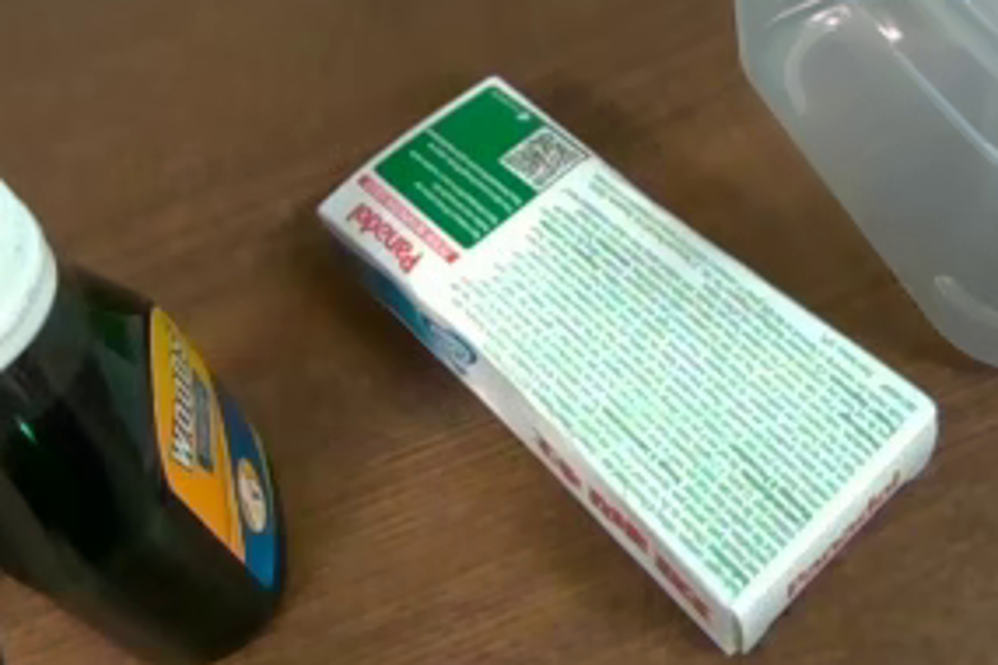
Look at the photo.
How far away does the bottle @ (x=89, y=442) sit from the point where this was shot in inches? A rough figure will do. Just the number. 6
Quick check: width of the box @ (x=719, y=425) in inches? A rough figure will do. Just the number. 2
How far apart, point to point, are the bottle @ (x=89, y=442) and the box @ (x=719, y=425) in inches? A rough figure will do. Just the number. 4
